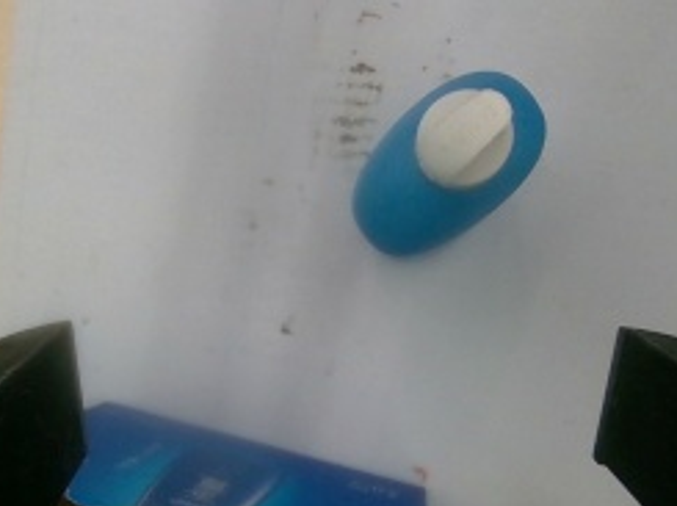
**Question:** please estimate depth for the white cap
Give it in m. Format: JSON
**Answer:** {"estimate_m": 0.202}

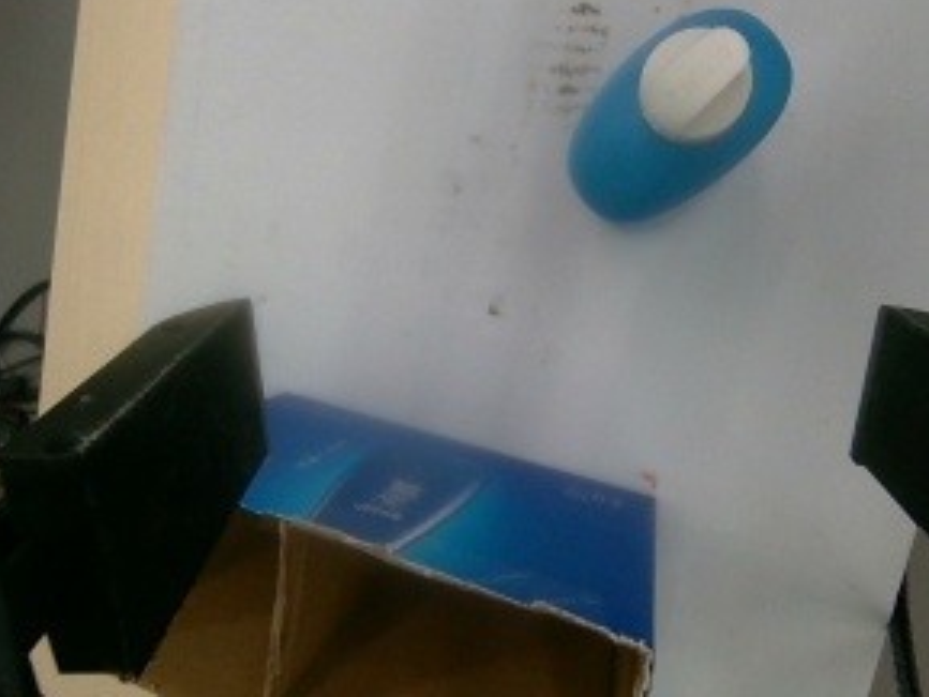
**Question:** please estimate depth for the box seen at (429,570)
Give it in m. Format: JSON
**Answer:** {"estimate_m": 0.271}

